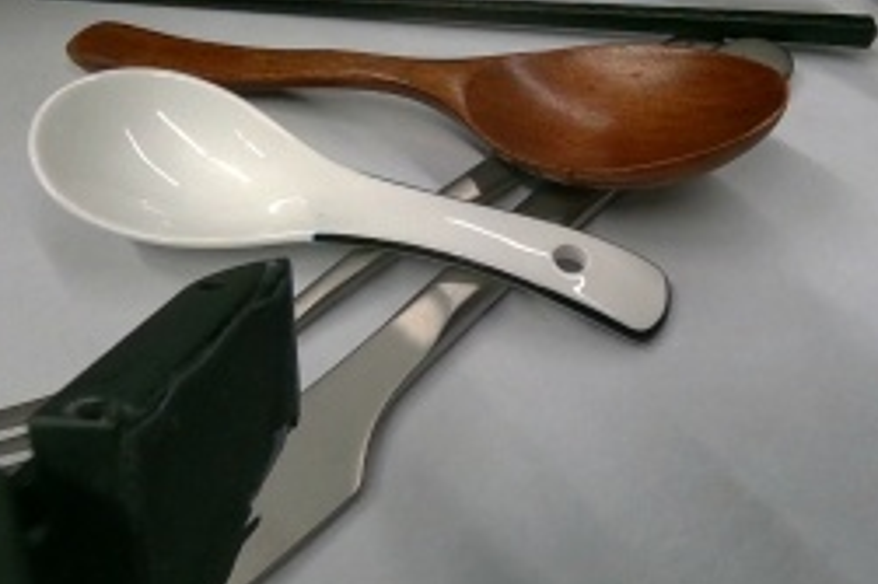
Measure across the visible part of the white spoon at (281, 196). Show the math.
Physical size ≈ 13.5 cm
Edge pixels: (36, 115), (659, 323)
Size in pixels = √((659 − 36)² + (323 − 115)²) = 657 px
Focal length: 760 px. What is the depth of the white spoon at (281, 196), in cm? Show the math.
Distance from the camera = focal length × physical size / size in pixels = 760 × 13.5 / 657 = 15.6 cm
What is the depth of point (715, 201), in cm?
16.4
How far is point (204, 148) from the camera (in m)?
0.164
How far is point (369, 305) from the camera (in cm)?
15.0
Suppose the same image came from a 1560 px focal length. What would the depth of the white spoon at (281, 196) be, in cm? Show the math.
Distance from the camera = focal length × physical size / size in pixels = 1560 × 13.5 / 657 = 32.1 cm
